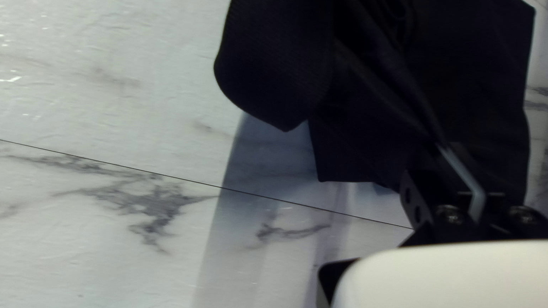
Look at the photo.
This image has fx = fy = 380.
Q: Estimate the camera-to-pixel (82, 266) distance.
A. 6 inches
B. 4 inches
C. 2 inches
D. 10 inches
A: D
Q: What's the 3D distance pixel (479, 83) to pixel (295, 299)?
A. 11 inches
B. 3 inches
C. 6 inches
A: A
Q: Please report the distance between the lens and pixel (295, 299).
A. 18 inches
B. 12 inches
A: B
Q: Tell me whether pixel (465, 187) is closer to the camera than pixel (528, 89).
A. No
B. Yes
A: B
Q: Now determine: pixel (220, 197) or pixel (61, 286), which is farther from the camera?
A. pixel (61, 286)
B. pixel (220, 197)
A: B
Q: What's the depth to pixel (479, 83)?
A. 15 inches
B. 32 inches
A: A
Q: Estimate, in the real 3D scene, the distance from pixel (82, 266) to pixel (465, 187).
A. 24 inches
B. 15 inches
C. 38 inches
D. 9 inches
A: D
